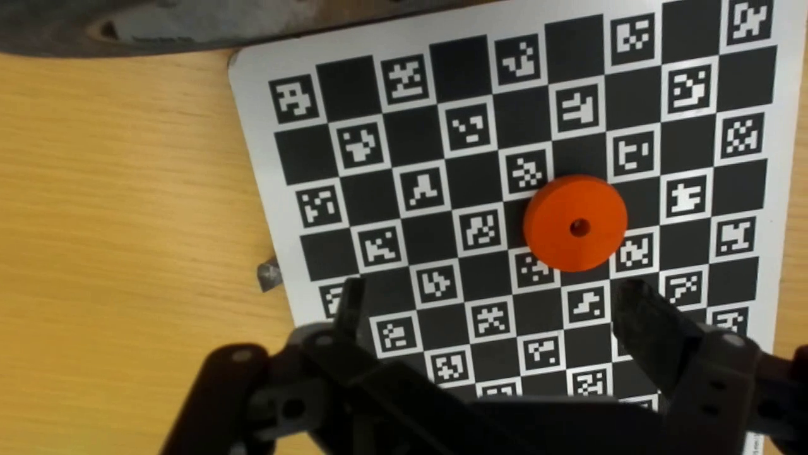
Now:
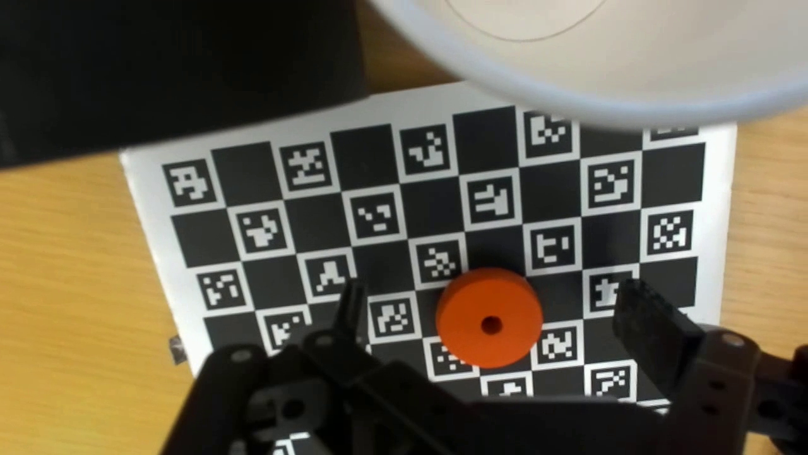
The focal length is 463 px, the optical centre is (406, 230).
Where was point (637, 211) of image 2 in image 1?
[713, 115]
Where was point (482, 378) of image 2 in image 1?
[563, 288]
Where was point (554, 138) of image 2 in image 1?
[638, 44]
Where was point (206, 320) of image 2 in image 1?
[302, 238]
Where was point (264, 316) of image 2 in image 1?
[358, 232]
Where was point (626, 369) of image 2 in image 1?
[698, 274]
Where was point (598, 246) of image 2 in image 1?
[676, 151]
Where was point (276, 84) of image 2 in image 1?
out of view
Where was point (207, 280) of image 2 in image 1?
[305, 198]
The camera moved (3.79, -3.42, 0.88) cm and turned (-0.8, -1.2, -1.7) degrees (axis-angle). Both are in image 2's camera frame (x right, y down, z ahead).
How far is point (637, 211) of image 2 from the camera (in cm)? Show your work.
In image 1: (713, 115)
Lens distortion: small
Without the rotation = (713, 115) rotated by (0.8, 1.2, 1.7) degrees = (732, 116)
Shift in x = 732 − 637 = 95 px
Pixels from centre = 732 − 406 = 326 px
Depth = (focal length × move right − pixels from centre × move ahead) ÷ shift = (463 × 3.79 − 326 × 0.88) ÷ 95 = (1754.77 − 286.88) ÷ 95 = 1467.89 ÷ 95 = 15.5 cm
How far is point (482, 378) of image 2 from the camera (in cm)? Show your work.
In image 1: (563, 288)
Lens distortion: small
Without the rotation = (563, 288) rotated by (0.8, 1.2, 1.7) degrees = (572, 287)
Shift in y = 287 − 378 = -91 px
Pixels from centre = 287 − 230 = 57 px
Depth = (focal length × move down − pixels from centre × move ahead) ÷ shift = (463 × (-3.42) − 57 × 0.88) ÷ (-91) = (-1583.46 − 50.16) ÷ (-91) = -1633.62 ÷ (-91) = 18.0 cm
